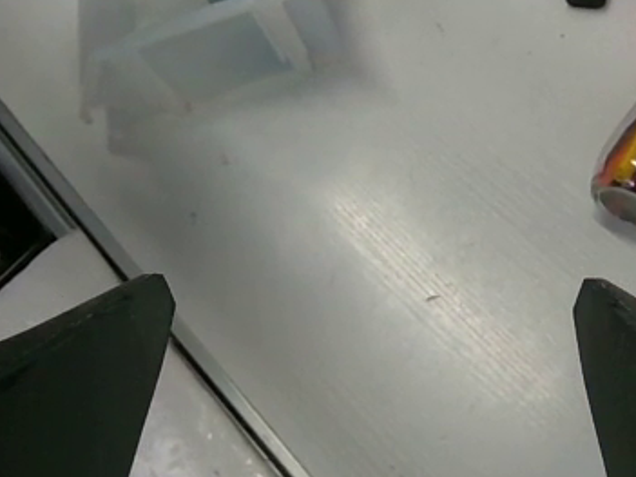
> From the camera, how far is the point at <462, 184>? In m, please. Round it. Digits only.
0.40
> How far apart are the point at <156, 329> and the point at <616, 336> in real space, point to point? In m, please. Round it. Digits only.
0.09
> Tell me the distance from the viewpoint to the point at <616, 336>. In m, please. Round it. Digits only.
0.12
